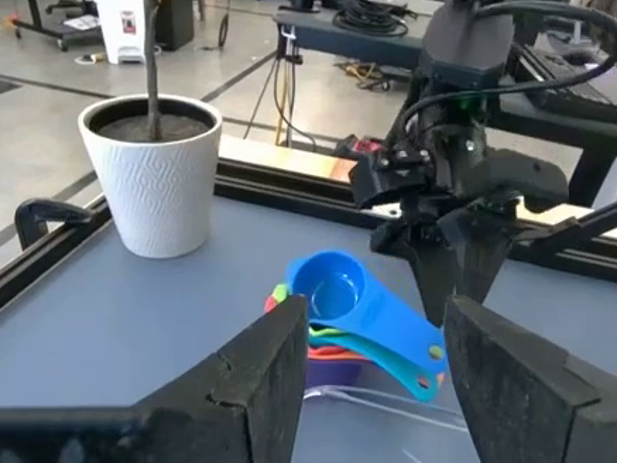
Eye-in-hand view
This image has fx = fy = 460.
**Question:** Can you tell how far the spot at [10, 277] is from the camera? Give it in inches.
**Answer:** 16.9

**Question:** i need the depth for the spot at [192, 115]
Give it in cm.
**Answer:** 50.2

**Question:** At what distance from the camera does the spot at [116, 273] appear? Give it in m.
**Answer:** 0.470

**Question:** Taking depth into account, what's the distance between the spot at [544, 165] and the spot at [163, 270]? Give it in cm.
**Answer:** 36.7

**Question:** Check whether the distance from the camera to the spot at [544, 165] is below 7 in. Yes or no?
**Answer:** No

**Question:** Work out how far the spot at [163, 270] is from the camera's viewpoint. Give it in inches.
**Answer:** 18.9

